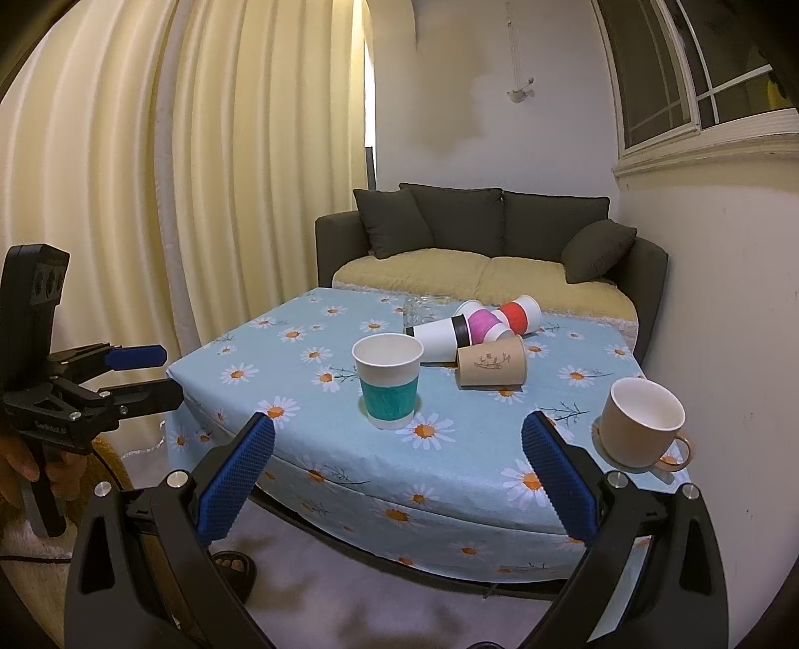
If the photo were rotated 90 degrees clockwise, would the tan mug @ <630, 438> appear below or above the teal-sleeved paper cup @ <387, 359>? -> Below.
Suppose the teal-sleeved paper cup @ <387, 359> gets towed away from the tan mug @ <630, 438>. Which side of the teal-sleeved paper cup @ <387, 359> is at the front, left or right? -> Left.
